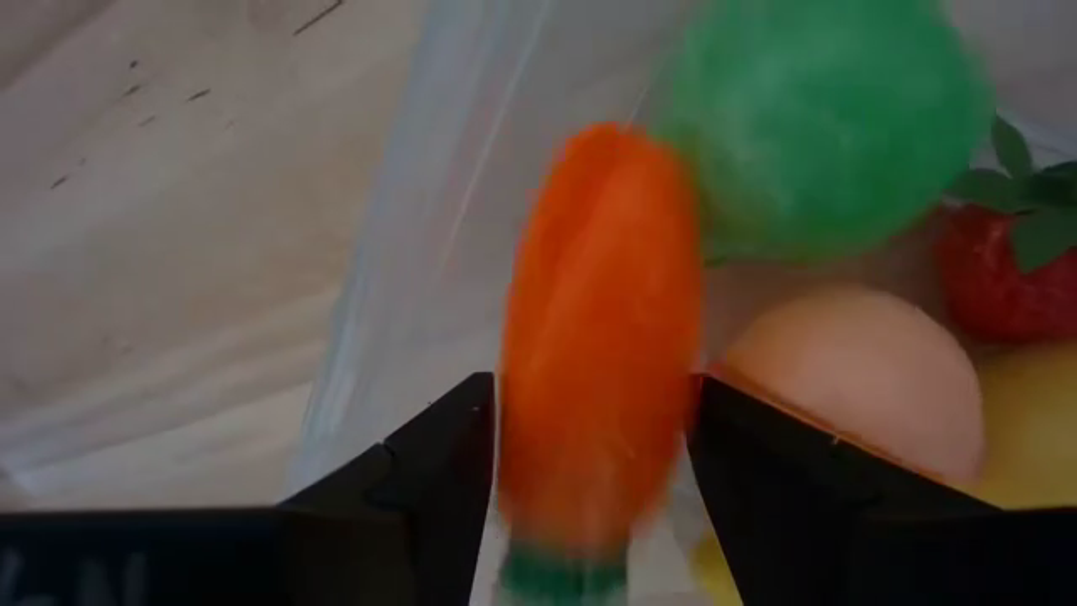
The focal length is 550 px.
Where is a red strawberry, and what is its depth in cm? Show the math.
Location: (1007, 268)
Edge pixels: (1006, 123), (1006, 342)
Apparent size = 342 - 123 = 219 px
Actual size ≈ 4.5 cm
Distance from the camera = focal length × actual size / apparent size = 550 × 4.5 / 219 = 11.3 cm
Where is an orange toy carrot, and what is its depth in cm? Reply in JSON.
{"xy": [599, 337], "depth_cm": 8.1}
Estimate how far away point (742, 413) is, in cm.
8.6
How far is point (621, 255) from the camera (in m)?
0.082
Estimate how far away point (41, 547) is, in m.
0.035
